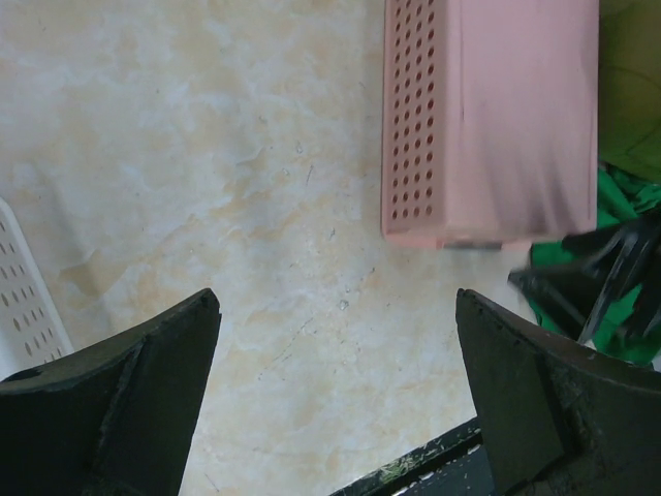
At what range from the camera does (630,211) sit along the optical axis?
49.0 cm

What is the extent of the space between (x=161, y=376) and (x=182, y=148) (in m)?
0.250

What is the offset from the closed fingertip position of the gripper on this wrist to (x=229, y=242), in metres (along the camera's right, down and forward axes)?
(-0.087, -0.024, 0.179)

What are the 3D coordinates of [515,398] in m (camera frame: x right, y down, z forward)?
(0.044, 0.037, 0.098)

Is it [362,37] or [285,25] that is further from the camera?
[362,37]

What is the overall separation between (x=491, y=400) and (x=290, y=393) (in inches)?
10.29

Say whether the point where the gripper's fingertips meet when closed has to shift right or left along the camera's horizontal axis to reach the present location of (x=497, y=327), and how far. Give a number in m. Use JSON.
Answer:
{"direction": "right", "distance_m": 0.043}

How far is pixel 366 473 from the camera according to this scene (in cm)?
37.9

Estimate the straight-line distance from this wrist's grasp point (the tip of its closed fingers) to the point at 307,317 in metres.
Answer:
0.212

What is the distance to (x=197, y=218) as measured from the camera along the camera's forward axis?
318 mm

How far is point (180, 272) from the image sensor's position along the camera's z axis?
312mm

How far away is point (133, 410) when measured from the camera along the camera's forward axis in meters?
0.088

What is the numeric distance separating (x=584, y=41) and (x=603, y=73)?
0.050 meters

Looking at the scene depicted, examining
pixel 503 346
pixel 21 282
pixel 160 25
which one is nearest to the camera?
pixel 503 346

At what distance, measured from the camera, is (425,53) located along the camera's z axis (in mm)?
338

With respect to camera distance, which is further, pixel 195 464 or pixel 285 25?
pixel 285 25

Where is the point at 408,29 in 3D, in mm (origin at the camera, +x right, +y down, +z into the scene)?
(65, -197, 360)

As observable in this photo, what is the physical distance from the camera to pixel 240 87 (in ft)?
1.089

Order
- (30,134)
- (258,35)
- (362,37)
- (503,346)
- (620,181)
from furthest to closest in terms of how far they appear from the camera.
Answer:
(620,181), (362,37), (258,35), (30,134), (503,346)

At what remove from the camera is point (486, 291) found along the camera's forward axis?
0.442 metres

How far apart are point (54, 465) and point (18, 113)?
294mm

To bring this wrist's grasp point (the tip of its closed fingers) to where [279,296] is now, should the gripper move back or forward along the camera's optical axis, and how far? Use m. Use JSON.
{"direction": "forward", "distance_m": 0.196}

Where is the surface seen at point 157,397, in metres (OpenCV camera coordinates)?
(-0.044, 0.037, 0.099)

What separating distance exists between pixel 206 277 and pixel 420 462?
285 mm

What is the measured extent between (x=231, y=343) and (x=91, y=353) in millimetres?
247

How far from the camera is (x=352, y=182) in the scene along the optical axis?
1.228ft

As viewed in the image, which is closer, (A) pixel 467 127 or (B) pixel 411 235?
(A) pixel 467 127
